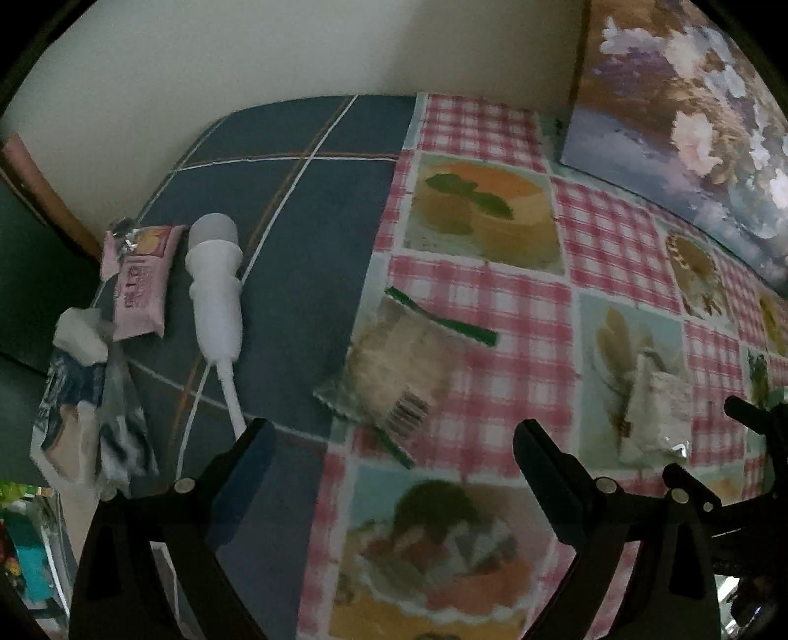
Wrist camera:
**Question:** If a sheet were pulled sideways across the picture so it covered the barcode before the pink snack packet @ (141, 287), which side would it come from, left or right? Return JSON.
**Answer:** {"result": "right"}

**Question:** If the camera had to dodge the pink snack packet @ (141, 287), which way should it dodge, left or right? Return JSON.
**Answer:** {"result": "right"}

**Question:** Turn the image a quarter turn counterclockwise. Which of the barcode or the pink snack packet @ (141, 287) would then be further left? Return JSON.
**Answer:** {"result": "the pink snack packet"}

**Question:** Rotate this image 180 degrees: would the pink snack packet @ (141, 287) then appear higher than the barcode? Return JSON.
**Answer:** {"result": "no"}

